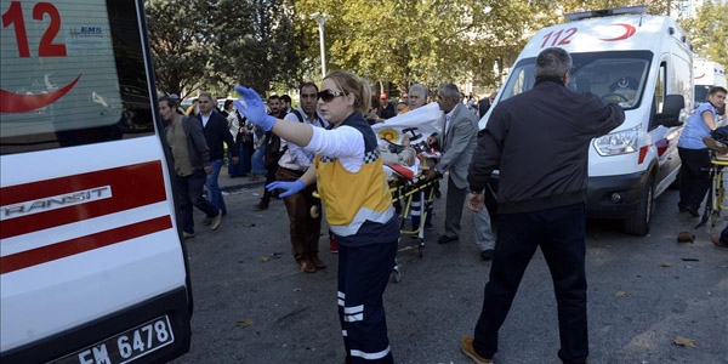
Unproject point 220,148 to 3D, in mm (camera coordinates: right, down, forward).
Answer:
(-2075, -482, 7793)

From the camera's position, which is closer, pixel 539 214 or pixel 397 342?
pixel 539 214

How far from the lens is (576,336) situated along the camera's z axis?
3201 mm

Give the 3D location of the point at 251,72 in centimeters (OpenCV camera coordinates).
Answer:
(-492, -481, 2366)

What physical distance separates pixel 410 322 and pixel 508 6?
19415mm

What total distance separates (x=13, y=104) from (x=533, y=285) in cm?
419

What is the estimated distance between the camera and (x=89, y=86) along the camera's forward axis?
2223 mm

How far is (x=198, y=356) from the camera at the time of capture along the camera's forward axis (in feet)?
12.4

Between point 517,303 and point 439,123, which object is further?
point 439,123

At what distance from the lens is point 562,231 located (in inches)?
120

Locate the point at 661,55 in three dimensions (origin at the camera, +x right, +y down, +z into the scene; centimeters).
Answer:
(362, -154, 656)

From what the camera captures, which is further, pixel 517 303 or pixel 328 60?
pixel 328 60

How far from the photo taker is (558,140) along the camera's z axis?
302 centimetres

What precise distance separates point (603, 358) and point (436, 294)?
5.09ft

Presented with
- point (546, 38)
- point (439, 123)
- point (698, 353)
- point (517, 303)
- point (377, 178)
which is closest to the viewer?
point (377, 178)

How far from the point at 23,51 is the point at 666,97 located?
6.25 metres

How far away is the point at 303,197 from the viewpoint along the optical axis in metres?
5.43

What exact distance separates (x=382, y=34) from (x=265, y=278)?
55.3 feet

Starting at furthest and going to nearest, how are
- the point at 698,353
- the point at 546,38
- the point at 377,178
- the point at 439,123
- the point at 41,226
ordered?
1. the point at 546,38
2. the point at 439,123
3. the point at 698,353
4. the point at 377,178
5. the point at 41,226

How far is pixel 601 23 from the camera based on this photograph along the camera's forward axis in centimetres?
696

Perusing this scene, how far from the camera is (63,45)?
2.13m

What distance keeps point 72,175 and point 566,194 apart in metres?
2.47

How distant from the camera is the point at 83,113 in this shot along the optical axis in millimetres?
2191
